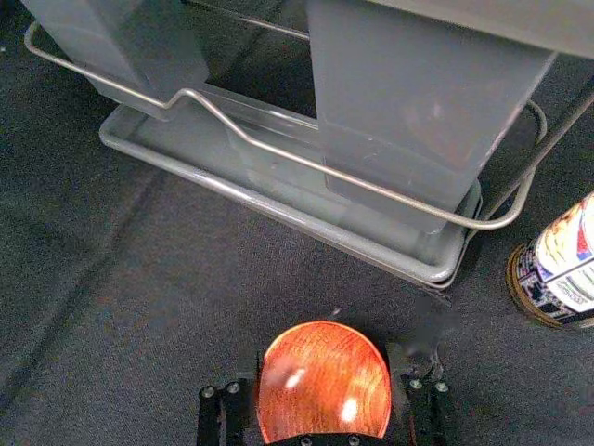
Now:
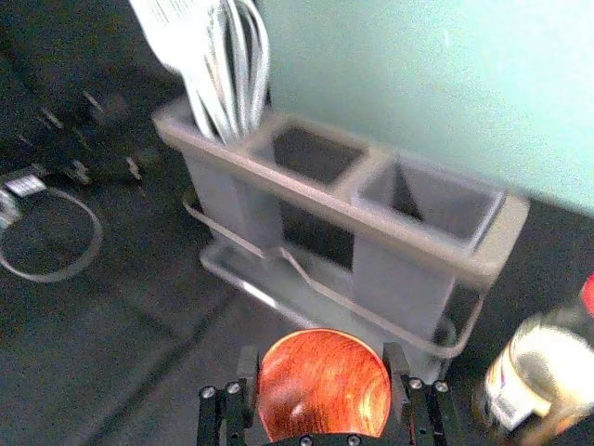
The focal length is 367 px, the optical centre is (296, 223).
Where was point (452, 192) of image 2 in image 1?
out of view
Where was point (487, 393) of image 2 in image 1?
[541, 270]
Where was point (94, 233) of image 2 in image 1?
out of view
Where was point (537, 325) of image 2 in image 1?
out of view
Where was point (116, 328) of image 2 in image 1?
[6, 250]
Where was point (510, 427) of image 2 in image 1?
[576, 314]
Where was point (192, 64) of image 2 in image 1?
out of view
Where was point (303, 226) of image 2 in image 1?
[247, 66]
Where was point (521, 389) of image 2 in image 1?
out of view
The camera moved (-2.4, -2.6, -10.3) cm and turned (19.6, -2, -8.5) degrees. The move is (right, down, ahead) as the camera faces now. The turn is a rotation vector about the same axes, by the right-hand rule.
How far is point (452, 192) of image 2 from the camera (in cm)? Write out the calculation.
Match in image 1: out of view, so can't triangulate
Depth ≈ 20.0 cm
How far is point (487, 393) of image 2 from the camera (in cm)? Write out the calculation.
Match in image 1: (541, 270)
Lens distortion: small
With the camera's turn undone = (541, 270) rotated by (-19.6, 2, 8.5) degrees = (573, 457)
Shift in x = 573 − 487 = 86 px
Pixels from centre = 573 − 296 = 277 px
Depth = (focal length × move right − pixels from centre × move ahead) ÷ shift = (367 × (-2.4) − 277 × (-10.3)) ÷ 86 = (-880.8 − (-2853.1)) ÷ 86 = 1972.3 ÷ 86 = 22.9 cm
